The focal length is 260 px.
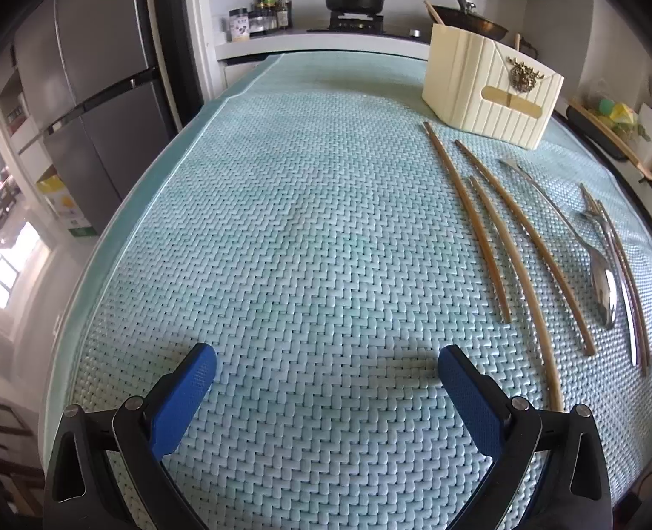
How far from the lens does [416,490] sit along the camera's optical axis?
72 mm

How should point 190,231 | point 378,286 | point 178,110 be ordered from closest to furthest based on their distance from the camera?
point 378,286
point 190,231
point 178,110

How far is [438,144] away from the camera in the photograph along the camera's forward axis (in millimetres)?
217

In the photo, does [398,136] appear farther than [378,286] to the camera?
Yes

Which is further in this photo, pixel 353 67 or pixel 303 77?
pixel 353 67

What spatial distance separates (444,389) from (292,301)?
0.273 feet

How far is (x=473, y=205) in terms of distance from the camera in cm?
16.5

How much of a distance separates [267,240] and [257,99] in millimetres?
252

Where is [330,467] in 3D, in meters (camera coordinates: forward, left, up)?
(0.081, -0.002, -0.079)

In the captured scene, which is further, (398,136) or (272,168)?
(398,136)

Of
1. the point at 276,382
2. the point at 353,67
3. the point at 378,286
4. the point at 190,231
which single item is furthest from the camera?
the point at 353,67

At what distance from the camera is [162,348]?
0.354 feet

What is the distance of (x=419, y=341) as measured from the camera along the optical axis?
0.11 meters

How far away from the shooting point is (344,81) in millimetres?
342

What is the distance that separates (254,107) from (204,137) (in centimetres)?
7.9

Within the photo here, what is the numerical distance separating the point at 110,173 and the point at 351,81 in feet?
3.37

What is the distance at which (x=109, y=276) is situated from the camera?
0.13m

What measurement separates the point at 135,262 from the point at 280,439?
138 mm

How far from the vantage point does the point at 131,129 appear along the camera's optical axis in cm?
62.5

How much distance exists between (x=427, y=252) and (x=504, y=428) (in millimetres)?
107

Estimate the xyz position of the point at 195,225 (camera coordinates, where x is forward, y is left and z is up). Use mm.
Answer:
(158, 86, 27)

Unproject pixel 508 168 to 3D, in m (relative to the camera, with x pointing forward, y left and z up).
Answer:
(0.212, -0.190, 0.102)

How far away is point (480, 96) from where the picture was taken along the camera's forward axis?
0.21 meters
